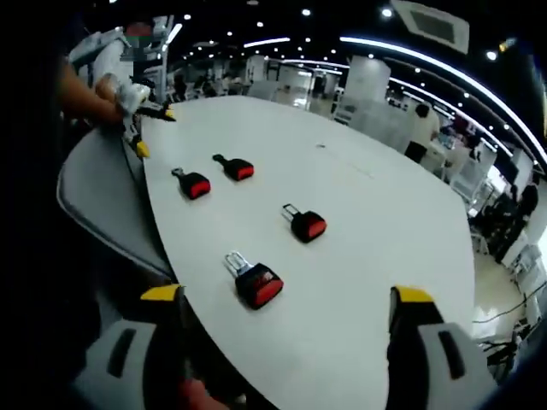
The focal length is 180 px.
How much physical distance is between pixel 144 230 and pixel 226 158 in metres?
0.314

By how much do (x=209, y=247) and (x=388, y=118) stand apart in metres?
1.338

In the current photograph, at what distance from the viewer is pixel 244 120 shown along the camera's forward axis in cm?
88.4

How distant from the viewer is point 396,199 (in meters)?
0.465

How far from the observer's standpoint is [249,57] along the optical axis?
4.359m

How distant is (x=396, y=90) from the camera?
152.26 inches

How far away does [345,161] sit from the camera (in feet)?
1.998

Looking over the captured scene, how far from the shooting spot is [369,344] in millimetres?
169

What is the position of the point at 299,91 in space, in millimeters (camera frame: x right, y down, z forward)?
(667, -3833, 5022)

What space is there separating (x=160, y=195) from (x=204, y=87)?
18.414 ft

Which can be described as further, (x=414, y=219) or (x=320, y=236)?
(x=414, y=219)

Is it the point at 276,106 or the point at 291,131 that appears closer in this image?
the point at 291,131

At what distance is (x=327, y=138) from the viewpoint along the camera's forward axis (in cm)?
80.5

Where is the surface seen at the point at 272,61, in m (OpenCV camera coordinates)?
(-0.238, -4.979, 4.595)

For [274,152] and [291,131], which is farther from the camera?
[291,131]

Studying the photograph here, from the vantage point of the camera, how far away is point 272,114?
106.7 cm

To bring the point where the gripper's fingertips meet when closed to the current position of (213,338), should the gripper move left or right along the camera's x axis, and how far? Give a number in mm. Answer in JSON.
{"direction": "left", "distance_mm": 82}

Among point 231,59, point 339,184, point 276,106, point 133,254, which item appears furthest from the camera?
point 231,59

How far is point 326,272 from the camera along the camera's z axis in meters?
0.260

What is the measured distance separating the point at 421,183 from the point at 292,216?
69.6cm

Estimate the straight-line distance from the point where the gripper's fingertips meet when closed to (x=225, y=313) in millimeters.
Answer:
120

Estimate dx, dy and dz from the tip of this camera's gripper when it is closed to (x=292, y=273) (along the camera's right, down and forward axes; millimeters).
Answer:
(16, 34, 126)

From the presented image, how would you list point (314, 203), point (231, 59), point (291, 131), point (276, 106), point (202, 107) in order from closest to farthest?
1. point (314, 203)
2. point (291, 131)
3. point (202, 107)
4. point (276, 106)
5. point (231, 59)

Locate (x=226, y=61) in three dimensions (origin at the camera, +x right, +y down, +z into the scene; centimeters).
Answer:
(-169.8, -478.3, 421.9)

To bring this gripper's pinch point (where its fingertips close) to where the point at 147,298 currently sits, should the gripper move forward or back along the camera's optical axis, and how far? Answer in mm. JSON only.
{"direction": "back", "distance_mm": 53}

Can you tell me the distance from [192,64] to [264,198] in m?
6.200

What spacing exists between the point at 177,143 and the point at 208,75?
5520mm
